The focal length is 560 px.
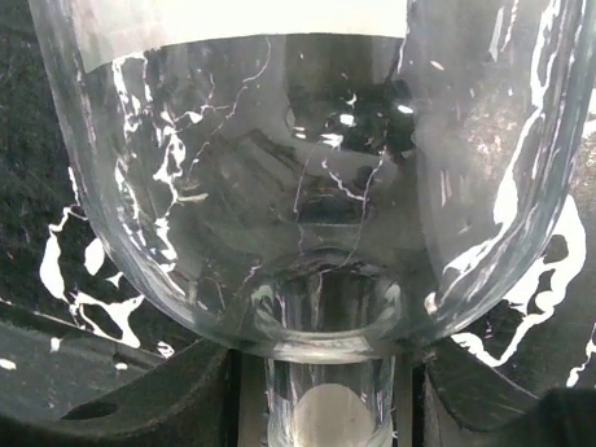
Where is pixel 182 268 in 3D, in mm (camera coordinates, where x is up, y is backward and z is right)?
(-9, -107, -21)

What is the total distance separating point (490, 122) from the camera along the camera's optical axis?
0.318 ft

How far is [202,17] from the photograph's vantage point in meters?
0.089

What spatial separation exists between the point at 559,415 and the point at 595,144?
0.126 meters

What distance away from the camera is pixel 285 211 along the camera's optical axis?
0.096 meters

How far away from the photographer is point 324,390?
118 millimetres

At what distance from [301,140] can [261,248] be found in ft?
0.068

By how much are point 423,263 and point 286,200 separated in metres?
0.028

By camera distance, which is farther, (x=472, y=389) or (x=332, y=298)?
(x=332, y=298)

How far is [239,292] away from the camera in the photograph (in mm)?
105

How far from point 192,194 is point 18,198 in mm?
120

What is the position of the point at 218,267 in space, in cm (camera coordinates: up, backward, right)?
(-0.8, -10.4, -1.4)

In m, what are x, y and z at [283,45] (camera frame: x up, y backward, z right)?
(0.027, -0.087, -0.002)

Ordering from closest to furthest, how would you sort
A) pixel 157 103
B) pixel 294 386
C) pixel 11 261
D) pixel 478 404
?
1. pixel 478 404
2. pixel 157 103
3. pixel 294 386
4. pixel 11 261

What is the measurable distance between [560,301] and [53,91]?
0.528 feet

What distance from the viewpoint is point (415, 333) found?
0.108 meters

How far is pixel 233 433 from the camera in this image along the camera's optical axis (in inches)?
3.99

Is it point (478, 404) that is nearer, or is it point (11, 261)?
point (478, 404)

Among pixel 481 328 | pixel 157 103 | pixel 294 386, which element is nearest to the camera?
pixel 157 103

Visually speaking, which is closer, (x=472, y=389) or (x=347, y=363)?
(x=472, y=389)

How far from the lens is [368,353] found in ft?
0.354

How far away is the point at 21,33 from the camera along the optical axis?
16.8 cm

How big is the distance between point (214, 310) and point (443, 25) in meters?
0.065
